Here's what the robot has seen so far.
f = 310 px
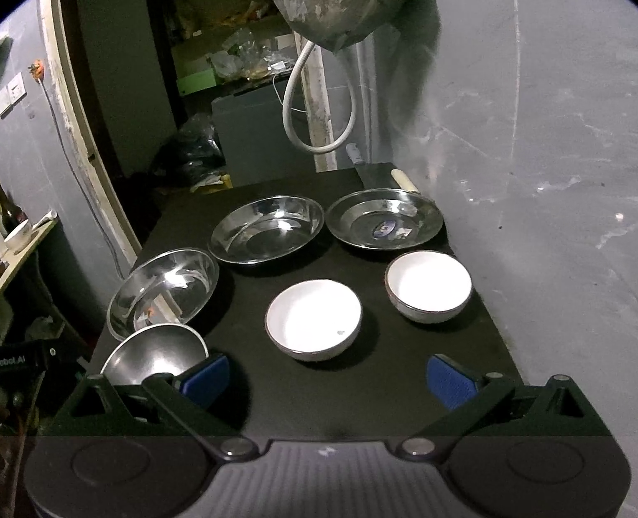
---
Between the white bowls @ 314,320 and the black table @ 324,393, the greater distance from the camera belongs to the white bowls.
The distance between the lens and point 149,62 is fifty-six inches.
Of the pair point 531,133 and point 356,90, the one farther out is point 356,90.
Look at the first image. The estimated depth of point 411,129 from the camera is seventeen inches.
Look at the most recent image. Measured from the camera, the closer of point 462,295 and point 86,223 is point 462,295.
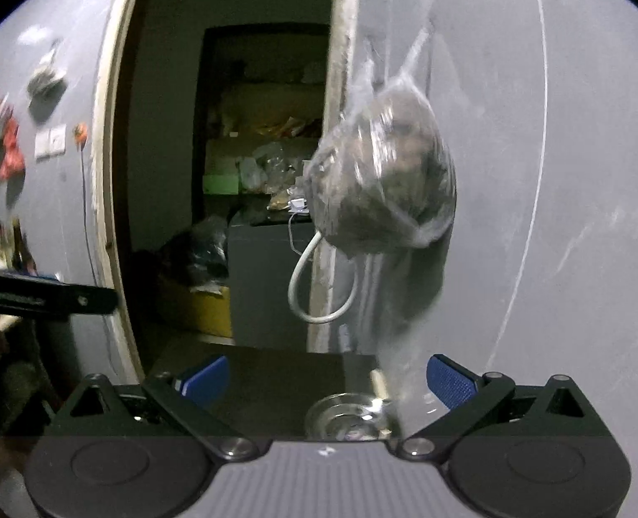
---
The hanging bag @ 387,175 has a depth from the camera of thirteen inches.
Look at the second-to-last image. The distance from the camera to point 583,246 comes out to six inches.
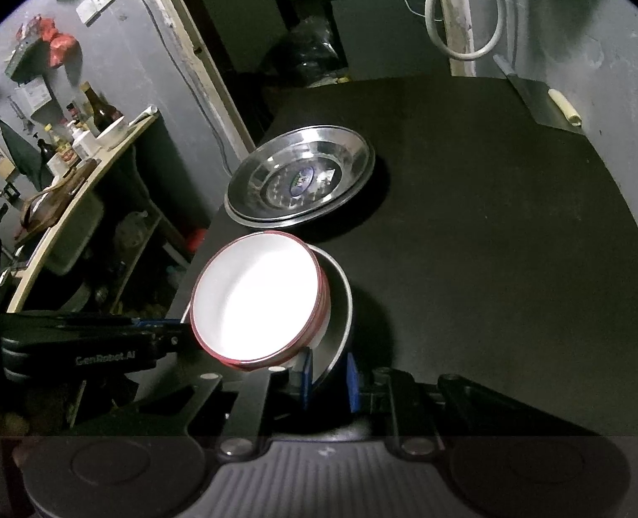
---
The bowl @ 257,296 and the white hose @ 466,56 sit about twenty-six inches from each other.
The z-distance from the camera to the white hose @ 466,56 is twenty inches.
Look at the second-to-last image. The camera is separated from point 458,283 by thirteen inches.
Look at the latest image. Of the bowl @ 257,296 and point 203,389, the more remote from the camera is the bowl @ 257,296.
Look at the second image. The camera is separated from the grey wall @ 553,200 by seven inches.
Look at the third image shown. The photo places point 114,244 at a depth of forty inches.
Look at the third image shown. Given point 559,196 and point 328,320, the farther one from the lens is point 559,196.
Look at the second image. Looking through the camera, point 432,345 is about fifteen inches away.
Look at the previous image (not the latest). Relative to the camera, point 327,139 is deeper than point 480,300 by seven inches.
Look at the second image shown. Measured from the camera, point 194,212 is seventy-nine inches away.
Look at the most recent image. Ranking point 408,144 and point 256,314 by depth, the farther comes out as point 408,144.
